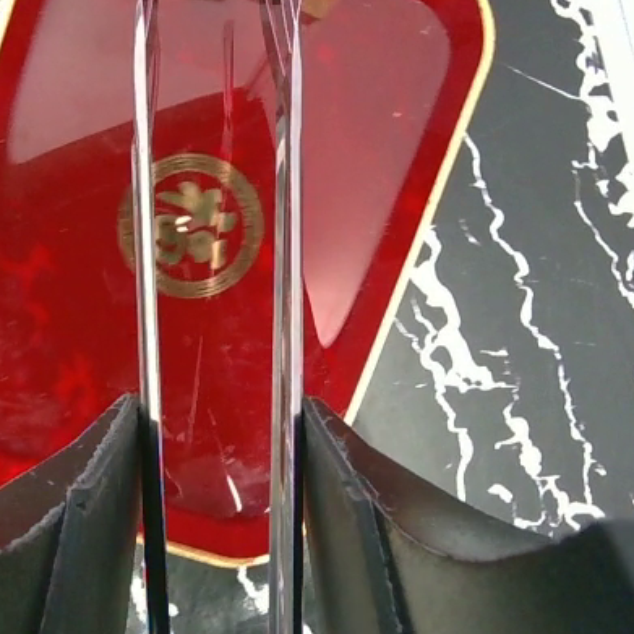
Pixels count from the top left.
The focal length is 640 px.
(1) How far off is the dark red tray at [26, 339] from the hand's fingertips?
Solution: Approx. 124 mm.
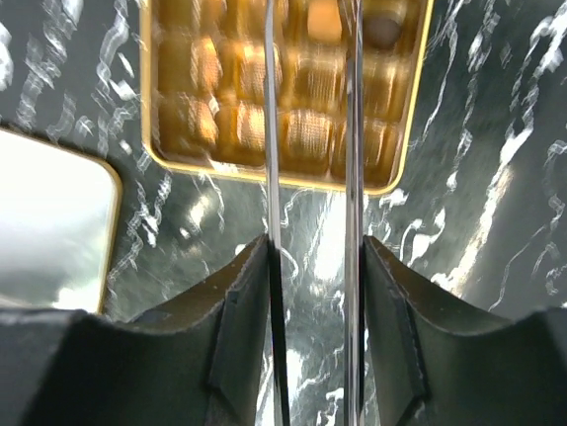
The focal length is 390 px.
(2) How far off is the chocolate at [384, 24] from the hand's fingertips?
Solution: Approx. 185 mm.
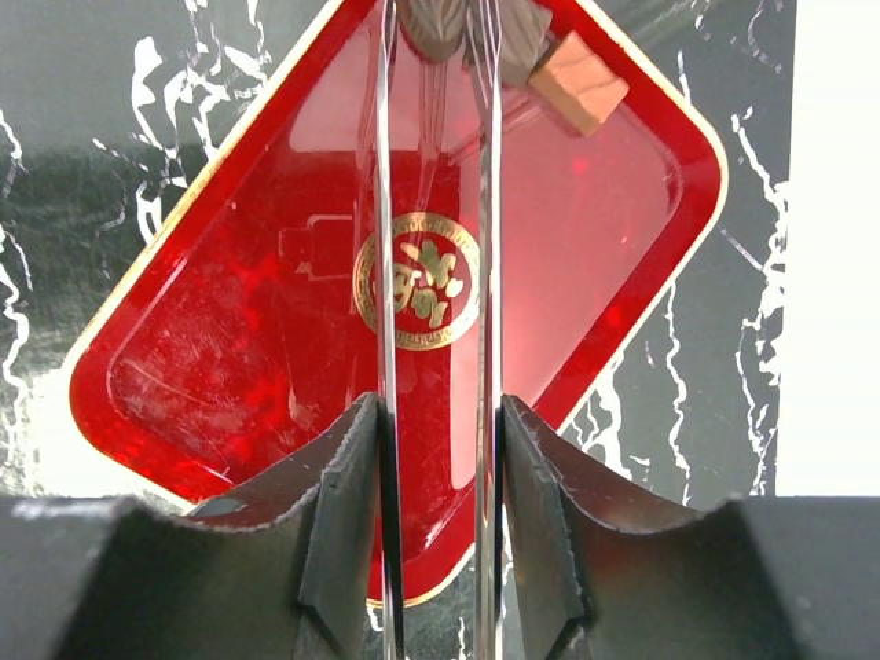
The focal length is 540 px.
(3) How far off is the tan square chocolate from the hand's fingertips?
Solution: Approx. 140 mm.
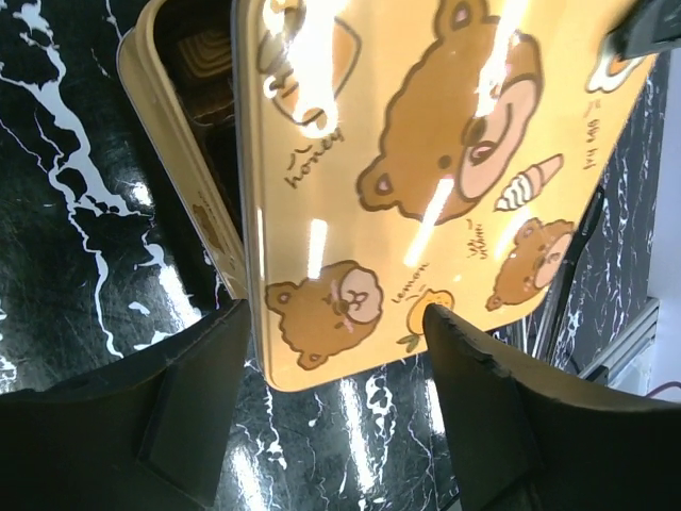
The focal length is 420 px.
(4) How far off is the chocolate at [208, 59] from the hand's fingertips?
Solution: Approx. 121 mm.
